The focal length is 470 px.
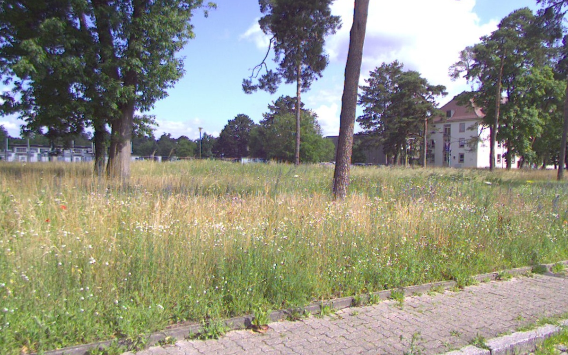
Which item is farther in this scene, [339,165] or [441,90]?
[441,90]

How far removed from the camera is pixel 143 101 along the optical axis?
2718cm

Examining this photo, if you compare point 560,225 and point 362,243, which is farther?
point 560,225

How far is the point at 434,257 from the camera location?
20.0 ft

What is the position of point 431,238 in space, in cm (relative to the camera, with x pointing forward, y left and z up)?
(620, -191, -77)

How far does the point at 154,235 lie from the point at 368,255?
8.48 ft

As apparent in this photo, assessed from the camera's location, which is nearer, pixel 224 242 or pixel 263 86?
pixel 224 242

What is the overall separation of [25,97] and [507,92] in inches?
2400

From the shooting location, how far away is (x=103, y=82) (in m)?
22.1

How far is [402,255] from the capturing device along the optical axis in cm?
578

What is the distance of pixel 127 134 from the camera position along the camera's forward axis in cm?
2551

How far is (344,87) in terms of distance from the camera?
1571 cm

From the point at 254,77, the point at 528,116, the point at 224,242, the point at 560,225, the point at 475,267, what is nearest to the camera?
the point at 224,242

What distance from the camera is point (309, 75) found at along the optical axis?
15911 millimetres

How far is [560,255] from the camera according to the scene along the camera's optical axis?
726 cm

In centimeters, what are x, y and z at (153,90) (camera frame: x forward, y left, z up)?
(2470, 705, 448)

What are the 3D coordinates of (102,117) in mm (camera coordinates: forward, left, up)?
(26977, 10761, 3400)

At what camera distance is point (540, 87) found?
63.3 meters

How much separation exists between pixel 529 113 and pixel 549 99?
18.6 ft

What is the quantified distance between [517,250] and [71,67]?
20.3m

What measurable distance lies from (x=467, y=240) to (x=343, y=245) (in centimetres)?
210

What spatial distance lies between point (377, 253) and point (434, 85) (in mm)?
64807

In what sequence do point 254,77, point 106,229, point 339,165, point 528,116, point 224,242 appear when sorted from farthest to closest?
point 528,116, point 339,165, point 254,77, point 224,242, point 106,229
